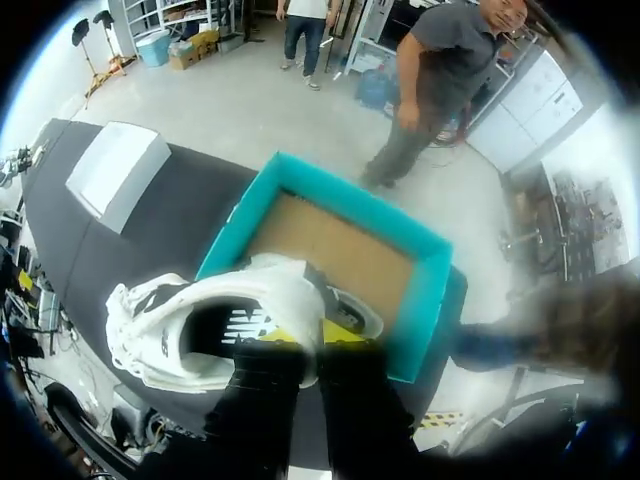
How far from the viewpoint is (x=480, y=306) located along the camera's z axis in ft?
4.56

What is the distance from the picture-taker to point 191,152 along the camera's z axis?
1.681ft

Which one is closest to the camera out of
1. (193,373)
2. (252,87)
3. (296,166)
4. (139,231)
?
(193,373)

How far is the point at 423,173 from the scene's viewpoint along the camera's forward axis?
1.65 m

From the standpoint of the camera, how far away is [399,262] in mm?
499

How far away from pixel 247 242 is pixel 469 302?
1817mm

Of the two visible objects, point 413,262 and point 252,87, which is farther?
point 252,87

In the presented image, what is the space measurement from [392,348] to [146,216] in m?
0.70

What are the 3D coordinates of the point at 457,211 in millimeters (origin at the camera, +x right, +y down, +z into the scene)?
(1326, -284, 1605)

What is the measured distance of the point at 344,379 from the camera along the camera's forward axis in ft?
0.22

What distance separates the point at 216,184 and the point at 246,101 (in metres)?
1.68

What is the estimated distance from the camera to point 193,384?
10.5 centimetres

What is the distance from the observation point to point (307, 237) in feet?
1.59

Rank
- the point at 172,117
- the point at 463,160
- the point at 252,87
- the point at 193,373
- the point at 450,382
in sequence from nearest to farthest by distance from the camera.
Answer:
1. the point at 193,373
2. the point at 450,382
3. the point at 172,117
4. the point at 252,87
5. the point at 463,160

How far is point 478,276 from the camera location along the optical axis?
1465mm

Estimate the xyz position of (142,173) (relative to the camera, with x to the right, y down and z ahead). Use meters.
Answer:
(-0.472, -0.190, 0.419)

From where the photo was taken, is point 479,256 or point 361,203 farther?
point 479,256

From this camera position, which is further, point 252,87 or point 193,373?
point 252,87

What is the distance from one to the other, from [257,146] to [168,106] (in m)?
1.34

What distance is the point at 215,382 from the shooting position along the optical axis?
10.8cm

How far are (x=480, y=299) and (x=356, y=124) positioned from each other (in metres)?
1.96

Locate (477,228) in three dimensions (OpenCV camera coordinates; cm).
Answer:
(160.0, -13.5, 160.3)

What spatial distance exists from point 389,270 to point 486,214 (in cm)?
208.2
